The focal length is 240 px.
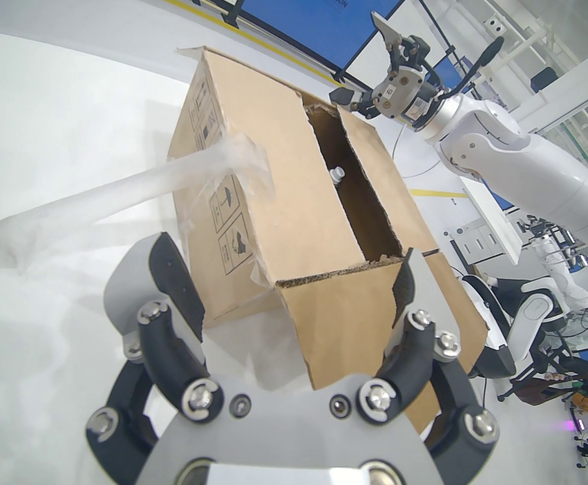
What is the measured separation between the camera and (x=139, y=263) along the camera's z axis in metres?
0.084

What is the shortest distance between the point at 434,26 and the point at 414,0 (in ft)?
1.689

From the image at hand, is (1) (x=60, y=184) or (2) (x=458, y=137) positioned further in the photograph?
(2) (x=458, y=137)

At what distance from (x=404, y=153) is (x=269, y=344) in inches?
138.34

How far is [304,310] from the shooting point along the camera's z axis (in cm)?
15.7

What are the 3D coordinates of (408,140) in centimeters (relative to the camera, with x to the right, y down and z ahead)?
(176.9, -159.1, 362.8)

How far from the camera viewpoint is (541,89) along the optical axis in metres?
4.457

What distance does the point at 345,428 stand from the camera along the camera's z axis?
5.7 centimetres

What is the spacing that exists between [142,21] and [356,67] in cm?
236.3

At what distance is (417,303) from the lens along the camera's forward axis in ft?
0.285

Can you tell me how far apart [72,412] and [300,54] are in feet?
10.051

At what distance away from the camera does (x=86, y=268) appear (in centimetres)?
22.2

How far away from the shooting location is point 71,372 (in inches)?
7.35

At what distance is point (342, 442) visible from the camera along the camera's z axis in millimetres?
56

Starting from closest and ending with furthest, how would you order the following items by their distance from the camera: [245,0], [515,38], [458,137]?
1. [458,137]
2. [245,0]
3. [515,38]

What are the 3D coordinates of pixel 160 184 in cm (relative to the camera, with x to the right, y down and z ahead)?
(-9.6, -4.2, 16.7)

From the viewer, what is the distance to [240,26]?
193.5cm

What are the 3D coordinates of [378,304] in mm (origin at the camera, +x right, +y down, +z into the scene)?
(72, 53, 202)

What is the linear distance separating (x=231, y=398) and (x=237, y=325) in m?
0.238

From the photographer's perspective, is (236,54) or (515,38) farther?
(515,38)

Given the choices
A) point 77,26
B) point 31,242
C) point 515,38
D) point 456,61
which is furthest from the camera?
point 515,38

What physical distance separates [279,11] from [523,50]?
6232 mm

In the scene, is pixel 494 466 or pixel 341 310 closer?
pixel 341 310
